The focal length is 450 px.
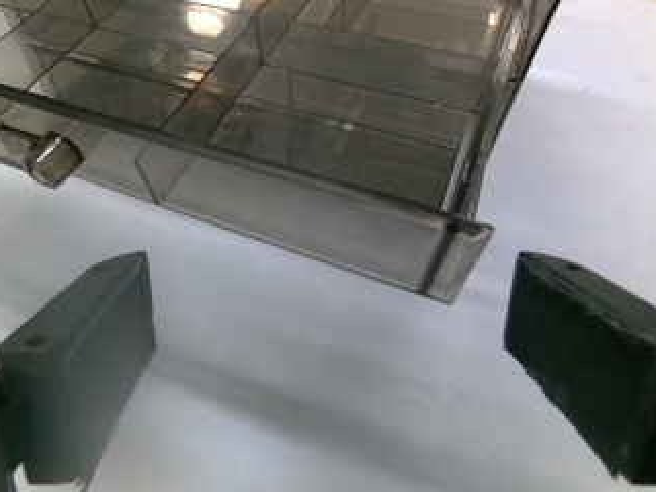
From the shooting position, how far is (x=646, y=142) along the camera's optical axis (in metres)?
0.241

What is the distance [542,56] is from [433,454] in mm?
252

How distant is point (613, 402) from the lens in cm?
7.4

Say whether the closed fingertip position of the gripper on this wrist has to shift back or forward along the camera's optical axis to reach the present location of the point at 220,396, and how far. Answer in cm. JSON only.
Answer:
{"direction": "forward", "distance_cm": 3.9}

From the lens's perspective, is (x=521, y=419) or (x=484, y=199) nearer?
(x=521, y=419)

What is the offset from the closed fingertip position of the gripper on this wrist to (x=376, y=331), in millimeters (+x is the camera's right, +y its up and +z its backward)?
(19, -25, -57)

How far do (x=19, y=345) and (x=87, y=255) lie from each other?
0.457ft

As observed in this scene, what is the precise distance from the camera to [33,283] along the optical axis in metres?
0.173

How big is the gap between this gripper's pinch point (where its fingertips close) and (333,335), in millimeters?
61

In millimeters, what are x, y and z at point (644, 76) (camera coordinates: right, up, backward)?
(185, 100, -277)

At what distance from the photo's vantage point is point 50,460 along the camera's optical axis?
0.194ft

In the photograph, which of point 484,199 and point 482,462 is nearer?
point 482,462

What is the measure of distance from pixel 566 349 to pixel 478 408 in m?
0.080

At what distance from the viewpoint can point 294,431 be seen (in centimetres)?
14.7

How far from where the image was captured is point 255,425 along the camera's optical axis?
5.79 inches

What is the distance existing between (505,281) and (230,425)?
12.0cm

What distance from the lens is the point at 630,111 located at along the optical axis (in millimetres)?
256

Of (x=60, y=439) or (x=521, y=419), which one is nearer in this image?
(x=60, y=439)

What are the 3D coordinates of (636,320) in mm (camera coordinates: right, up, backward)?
(48, -12, -73)

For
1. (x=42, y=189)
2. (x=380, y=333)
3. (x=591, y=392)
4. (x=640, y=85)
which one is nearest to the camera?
(x=591, y=392)

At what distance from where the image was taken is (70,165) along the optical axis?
0.284 feet

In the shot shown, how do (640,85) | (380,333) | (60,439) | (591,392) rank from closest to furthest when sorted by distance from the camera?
(60,439)
(591,392)
(380,333)
(640,85)

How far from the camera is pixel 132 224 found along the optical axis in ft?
0.634

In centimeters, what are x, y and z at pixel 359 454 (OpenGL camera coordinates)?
(1.0, -6.7, -14.4)

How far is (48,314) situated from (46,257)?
0.139 m

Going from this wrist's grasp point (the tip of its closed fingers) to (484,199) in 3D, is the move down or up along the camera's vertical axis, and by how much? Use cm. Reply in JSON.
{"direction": "up", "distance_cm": 2.8}
